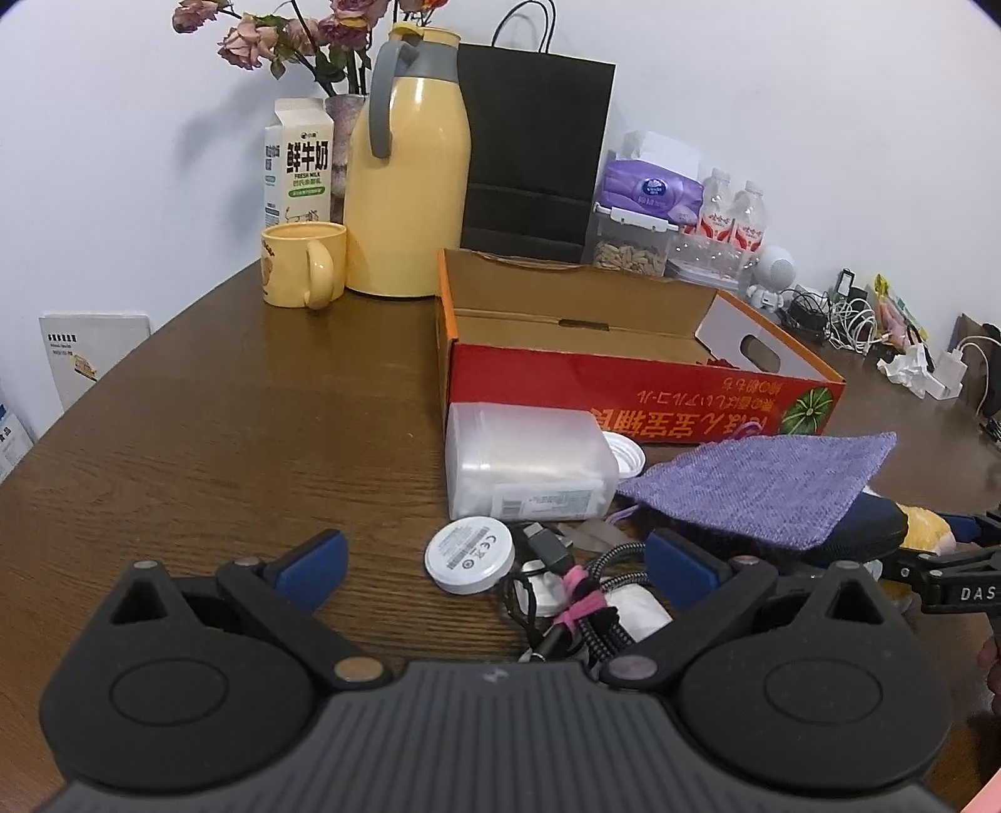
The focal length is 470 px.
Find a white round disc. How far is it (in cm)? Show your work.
Position in the image: (470, 555)
Edges: (425, 567), (514, 546)
Apparent size = √((514 − 425)² + (567 − 546)²) = 91 px
Physical size ≈ 4.1 cm
Depth = focal length × physical size ÷ apparent size = 470 × 4.1 ÷ 91 = 21.2 cm
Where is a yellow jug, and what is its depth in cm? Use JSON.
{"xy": [407, 169], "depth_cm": 42.3}
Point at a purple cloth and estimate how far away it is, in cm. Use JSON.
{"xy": [764, 488], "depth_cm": 19.8}
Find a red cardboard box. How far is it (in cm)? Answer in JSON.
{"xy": [626, 388], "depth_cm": 27.8}
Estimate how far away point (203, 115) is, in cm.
55.6
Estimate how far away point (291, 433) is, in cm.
27.8
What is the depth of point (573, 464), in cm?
22.9
